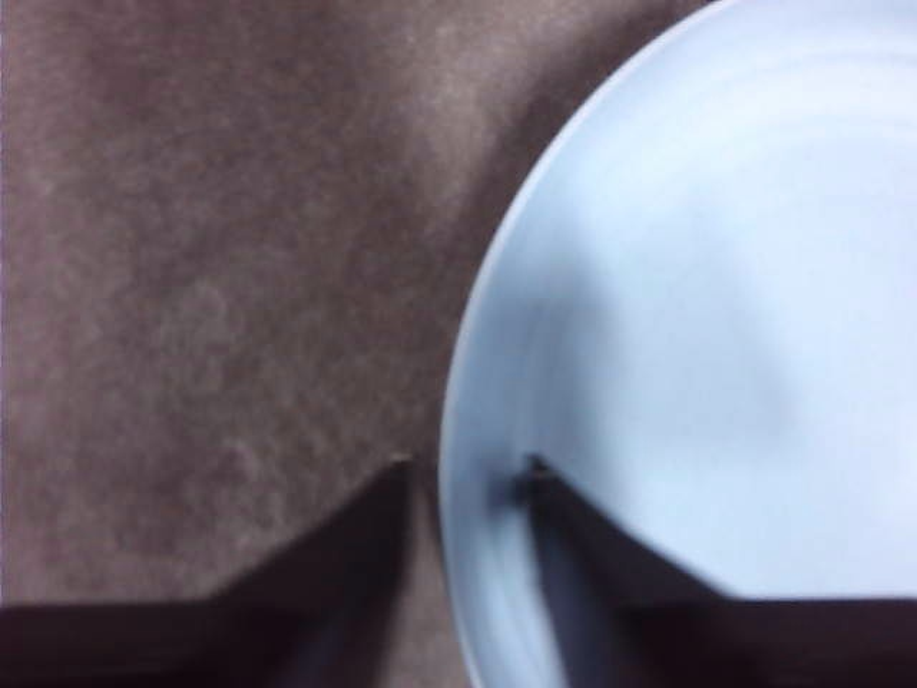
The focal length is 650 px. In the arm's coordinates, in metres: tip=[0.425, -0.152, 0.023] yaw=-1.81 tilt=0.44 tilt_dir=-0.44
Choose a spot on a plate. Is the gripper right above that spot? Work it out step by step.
Plate: pixel (688, 330)
Going straight down, the gripper lands at: (469, 476)
Error right in the picture: about 0.051 m
Error up in the picture: about 0.031 m
Picture right, in the arm's axes = (cos(yaw), sin(yaw)) = (cos(-1.81), sin(-1.81)) = (-0.237, -0.972)
Picture up, in the arm's axes = (-sin(yaw), cos(yaw)) = (0.972, -0.237)
Move = error right * picture right + error up * picture up = 0.051 * (-0.237, -0.972) + 0.031 * (0.972, -0.237) = (0.018, -0.057) m
Target = tip + move = (0.425, -0.152) + (0.018, -0.057) = (0.443, -0.209) m
Distance to move = sqrt(0.018^2 + (-0.057)^2) = 0.060 m
Lined up (within 0.02 m)? 0.060 >= 0.02, so no
